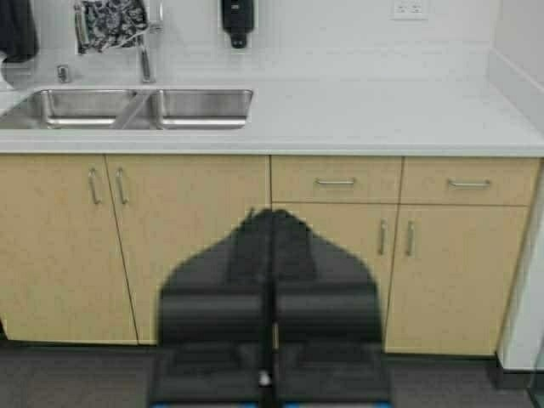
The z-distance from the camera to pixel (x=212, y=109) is 1.80 meters.
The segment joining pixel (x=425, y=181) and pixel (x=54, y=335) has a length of 1.24 meters.
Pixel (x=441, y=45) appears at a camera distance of 1.81 meters.
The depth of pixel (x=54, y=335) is 1.73 meters.
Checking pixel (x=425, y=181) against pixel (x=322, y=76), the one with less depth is pixel (x=425, y=181).
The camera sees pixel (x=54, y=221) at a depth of 1.52 meters.
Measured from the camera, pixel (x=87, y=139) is 1.39 meters away.
